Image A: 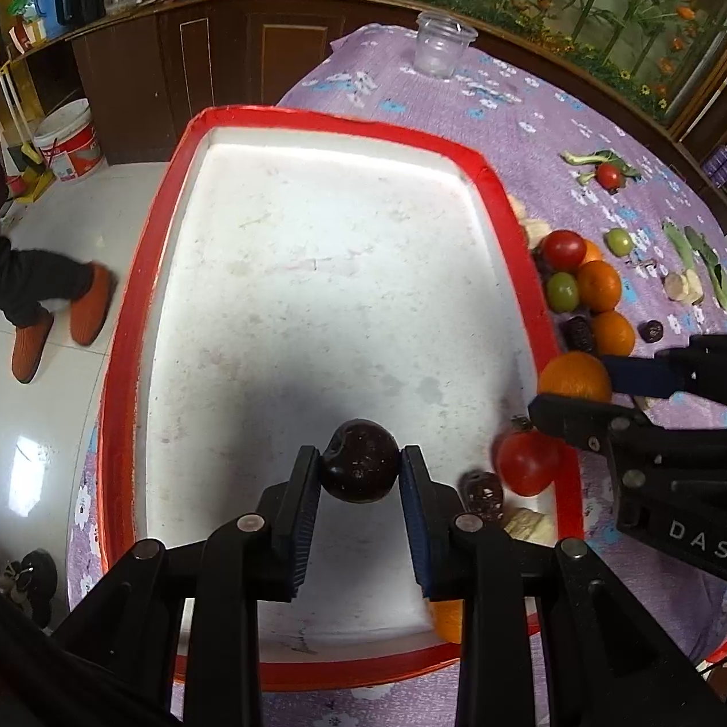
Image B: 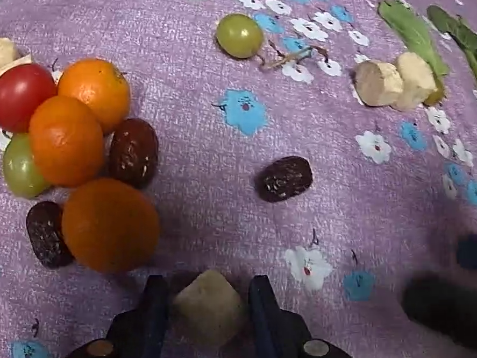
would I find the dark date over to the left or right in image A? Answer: right
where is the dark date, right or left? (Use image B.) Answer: left
